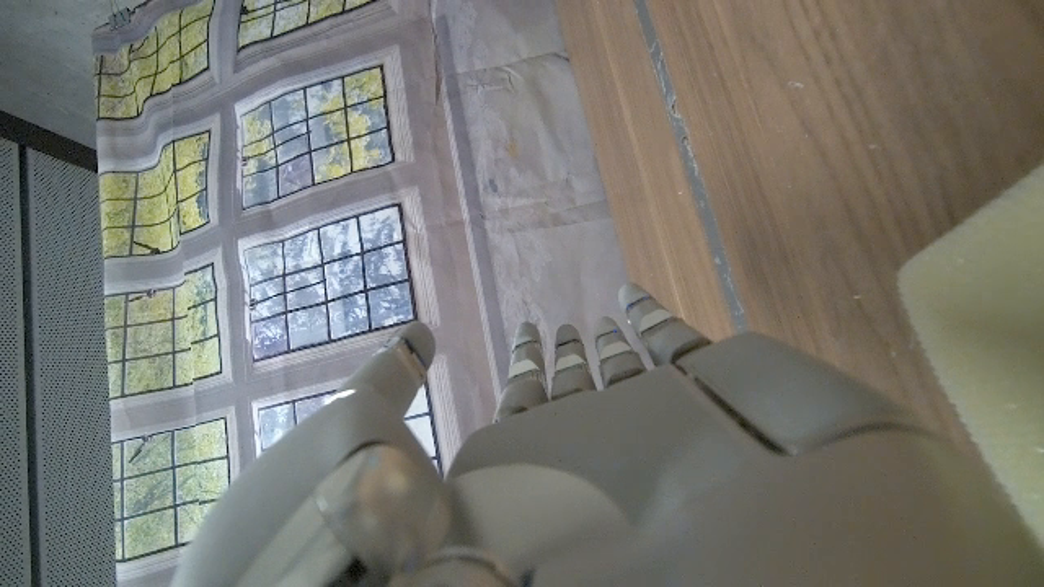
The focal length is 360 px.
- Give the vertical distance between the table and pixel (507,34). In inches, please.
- Around 3.2 inches.
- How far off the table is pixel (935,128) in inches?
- Around 0.0 inches.
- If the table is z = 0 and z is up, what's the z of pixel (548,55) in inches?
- Around 1.0 inches.
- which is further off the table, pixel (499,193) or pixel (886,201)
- Pixel (499,193).
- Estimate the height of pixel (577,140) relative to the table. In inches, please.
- Around 0.7 inches.
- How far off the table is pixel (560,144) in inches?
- Around 1.7 inches.
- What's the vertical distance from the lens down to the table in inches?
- Around 4.7 inches.
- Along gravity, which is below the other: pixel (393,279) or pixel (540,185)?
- Pixel (540,185).
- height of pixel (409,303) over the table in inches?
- Around 12.1 inches.
